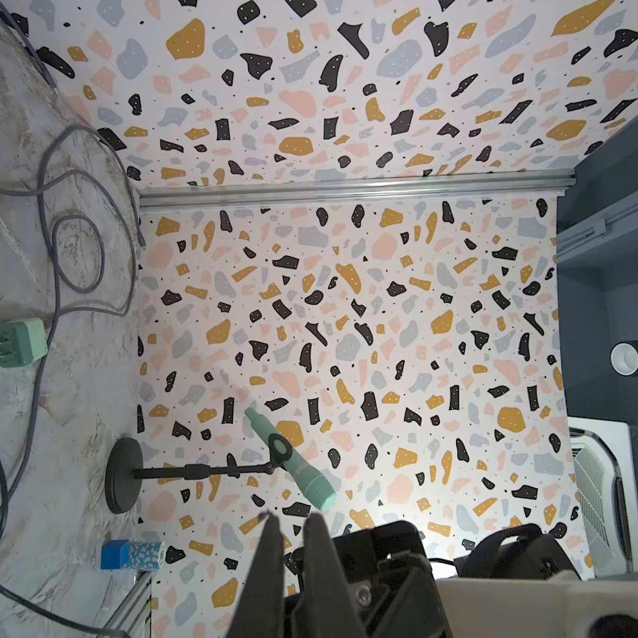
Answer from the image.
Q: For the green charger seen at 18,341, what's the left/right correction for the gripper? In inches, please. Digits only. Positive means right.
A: -10.6
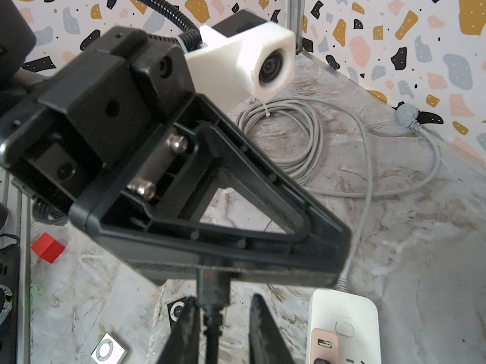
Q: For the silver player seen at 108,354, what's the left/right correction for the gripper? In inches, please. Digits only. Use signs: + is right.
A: -5.9
